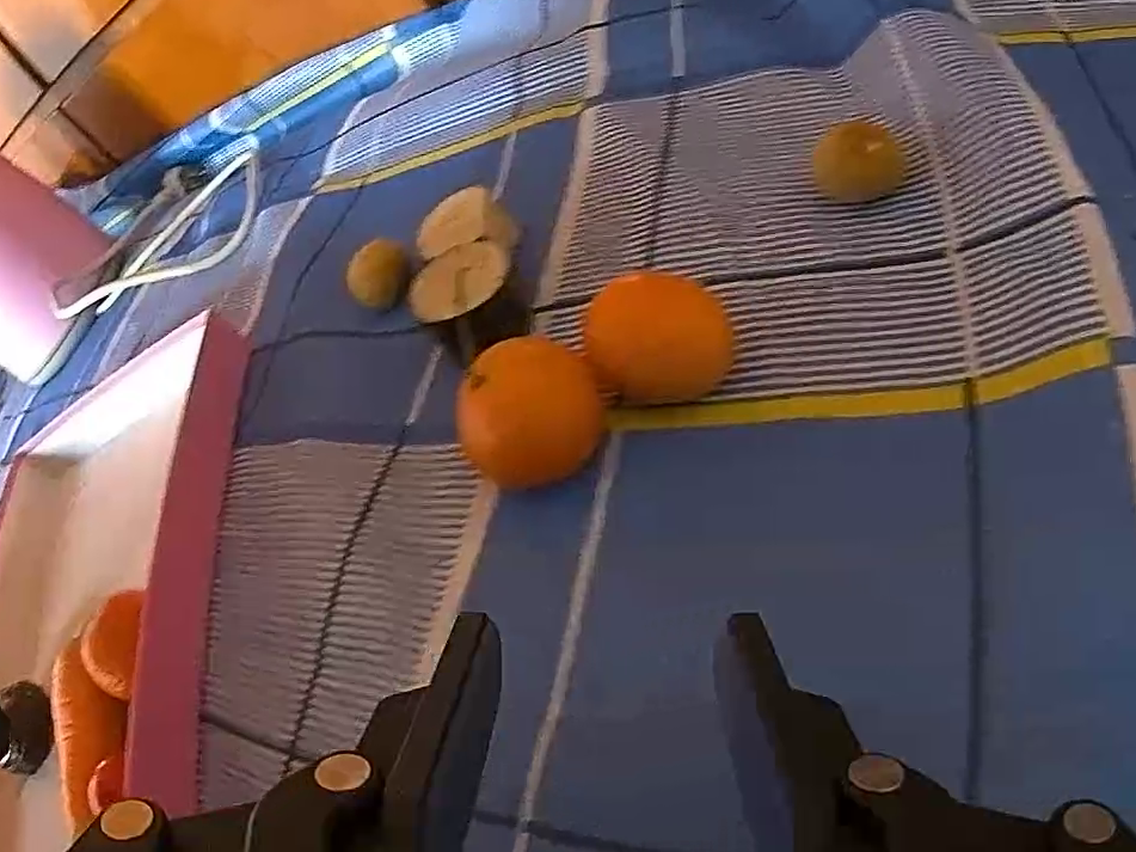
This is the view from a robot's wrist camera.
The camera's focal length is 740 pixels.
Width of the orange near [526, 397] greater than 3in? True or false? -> false
